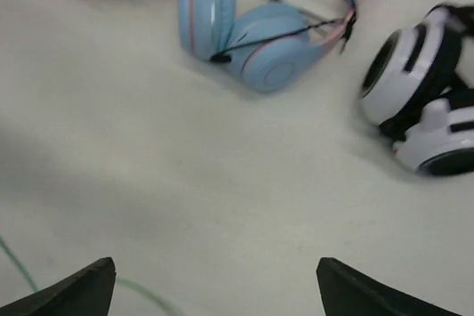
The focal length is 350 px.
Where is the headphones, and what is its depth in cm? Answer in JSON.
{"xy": [440, 122], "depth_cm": 29.0}
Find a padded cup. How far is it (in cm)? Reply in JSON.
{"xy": [203, 33], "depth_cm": 32.8}
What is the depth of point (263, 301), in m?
0.35
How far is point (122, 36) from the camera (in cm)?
39.5
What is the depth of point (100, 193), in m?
0.37
